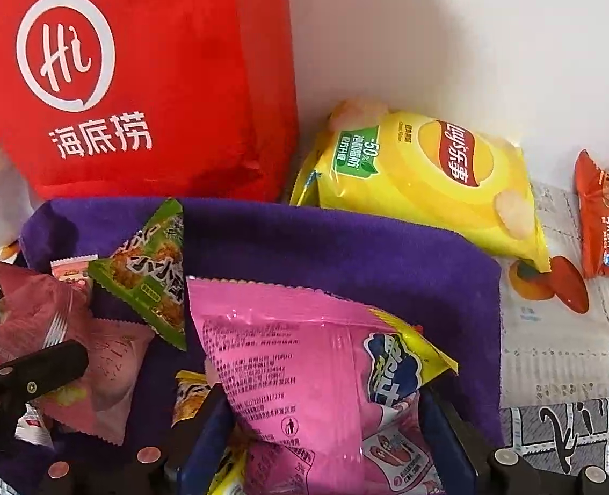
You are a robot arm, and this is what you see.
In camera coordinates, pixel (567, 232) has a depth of 23.2 cm.
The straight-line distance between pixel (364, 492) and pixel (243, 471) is 3.9 cm.
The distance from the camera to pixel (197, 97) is 14.9 cm.
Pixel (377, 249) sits 18.6 cm from the camera.
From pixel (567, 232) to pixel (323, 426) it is 28.6 cm.
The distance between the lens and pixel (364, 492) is 7.4 cm.
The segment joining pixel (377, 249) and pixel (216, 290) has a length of 10.4 cm.
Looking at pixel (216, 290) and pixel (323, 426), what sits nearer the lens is pixel (323, 426).
